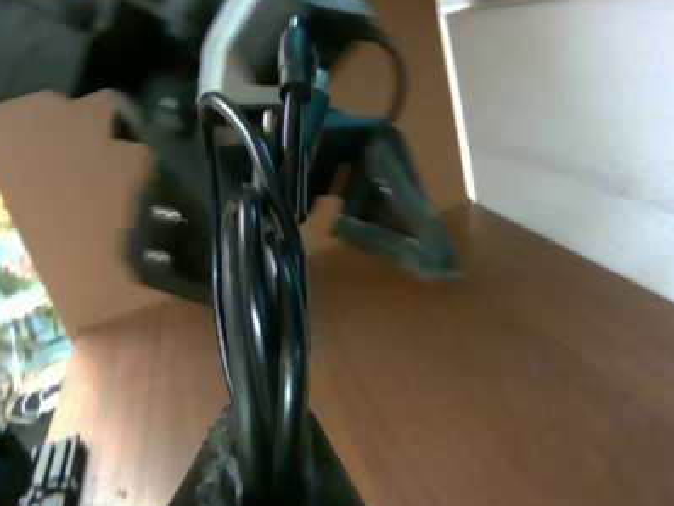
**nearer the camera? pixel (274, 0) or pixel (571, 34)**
Pixel (274, 0).

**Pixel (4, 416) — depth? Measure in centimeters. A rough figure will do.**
About 233 cm.

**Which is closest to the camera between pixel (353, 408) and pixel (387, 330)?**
Pixel (353, 408).

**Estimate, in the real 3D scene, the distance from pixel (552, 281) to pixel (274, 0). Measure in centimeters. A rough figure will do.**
About 71 cm.

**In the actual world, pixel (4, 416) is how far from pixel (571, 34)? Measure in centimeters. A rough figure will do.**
About 260 cm.

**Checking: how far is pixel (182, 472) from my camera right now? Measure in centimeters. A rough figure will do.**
About 61 cm.

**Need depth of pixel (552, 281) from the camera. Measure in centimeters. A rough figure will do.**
About 81 cm.

